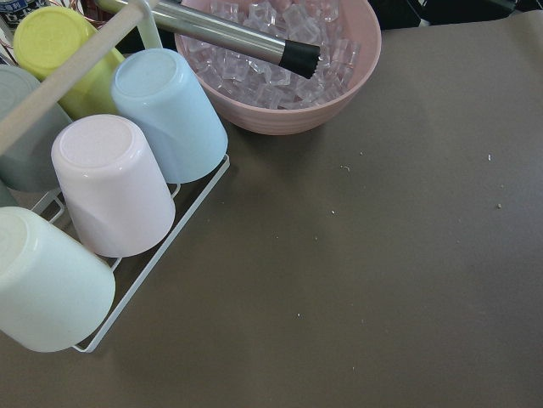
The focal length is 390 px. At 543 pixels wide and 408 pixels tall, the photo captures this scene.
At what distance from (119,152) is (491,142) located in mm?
409

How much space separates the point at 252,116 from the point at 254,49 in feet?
0.221

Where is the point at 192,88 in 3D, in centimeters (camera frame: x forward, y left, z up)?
(27.5, 5.6, 8.2)

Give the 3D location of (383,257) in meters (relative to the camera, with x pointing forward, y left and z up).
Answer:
(0.394, -0.111, -0.051)

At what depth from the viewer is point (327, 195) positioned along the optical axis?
41.8 cm

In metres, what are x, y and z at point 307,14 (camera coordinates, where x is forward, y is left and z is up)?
(0.428, -0.039, 0.207)

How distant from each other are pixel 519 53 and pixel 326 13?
10.95 inches

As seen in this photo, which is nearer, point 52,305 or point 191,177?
point 52,305

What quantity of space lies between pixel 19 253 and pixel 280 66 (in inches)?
10.89

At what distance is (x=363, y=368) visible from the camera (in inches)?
13.84

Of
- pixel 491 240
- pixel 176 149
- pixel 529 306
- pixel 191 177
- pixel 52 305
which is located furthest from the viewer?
pixel 491 240

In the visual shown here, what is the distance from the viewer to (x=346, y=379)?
1.139 ft

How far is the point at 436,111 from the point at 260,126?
231 mm

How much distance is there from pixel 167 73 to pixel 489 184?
35.7cm

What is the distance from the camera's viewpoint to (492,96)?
482mm

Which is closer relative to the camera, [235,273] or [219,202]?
[235,273]

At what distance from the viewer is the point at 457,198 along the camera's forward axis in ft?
1.393

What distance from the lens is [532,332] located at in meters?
0.372

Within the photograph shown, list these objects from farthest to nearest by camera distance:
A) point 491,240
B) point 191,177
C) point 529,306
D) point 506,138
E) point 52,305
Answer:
1. point 506,138
2. point 491,240
3. point 529,306
4. point 191,177
5. point 52,305

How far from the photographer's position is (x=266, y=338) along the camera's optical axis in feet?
1.172

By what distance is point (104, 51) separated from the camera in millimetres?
265

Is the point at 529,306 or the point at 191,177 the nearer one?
the point at 191,177

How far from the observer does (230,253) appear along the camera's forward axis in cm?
38.7
